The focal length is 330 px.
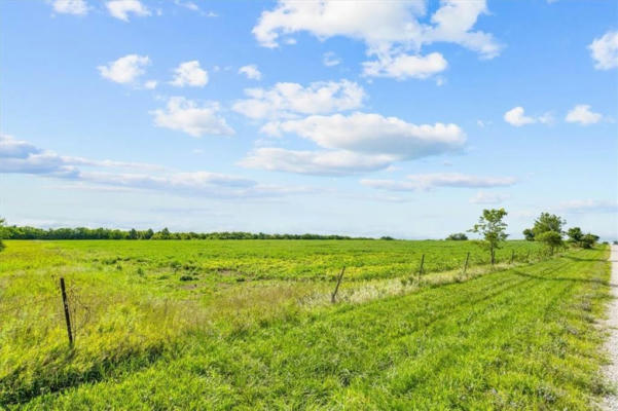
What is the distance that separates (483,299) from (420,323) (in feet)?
18.5

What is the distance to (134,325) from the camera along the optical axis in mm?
8320

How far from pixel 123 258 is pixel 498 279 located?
125 feet

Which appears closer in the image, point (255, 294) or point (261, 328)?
point (261, 328)

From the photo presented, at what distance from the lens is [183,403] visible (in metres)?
5.61

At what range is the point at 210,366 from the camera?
6945 mm

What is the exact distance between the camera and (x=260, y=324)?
972cm

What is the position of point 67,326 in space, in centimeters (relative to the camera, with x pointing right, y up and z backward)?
(-542, -271, -742)

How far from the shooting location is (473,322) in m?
10.3

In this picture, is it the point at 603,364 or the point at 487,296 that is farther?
the point at 487,296

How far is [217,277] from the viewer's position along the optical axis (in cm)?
2422

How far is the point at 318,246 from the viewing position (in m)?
77.9

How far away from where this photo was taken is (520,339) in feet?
28.5

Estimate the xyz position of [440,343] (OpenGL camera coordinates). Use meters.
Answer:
(3.27, -3.44, -8.23)

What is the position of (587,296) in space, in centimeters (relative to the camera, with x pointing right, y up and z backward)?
(1301, -425, -1544)

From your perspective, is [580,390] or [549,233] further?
[549,233]

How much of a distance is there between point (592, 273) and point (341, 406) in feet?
95.3

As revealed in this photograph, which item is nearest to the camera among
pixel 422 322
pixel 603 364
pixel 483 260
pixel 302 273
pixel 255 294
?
pixel 603 364

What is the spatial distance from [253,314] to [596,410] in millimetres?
7926

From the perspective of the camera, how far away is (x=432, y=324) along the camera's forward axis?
1009cm

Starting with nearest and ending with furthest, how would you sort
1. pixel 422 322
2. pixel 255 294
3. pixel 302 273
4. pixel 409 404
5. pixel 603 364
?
pixel 409 404
pixel 603 364
pixel 422 322
pixel 255 294
pixel 302 273

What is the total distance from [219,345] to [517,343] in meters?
7.45

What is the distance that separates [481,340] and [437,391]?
331 cm
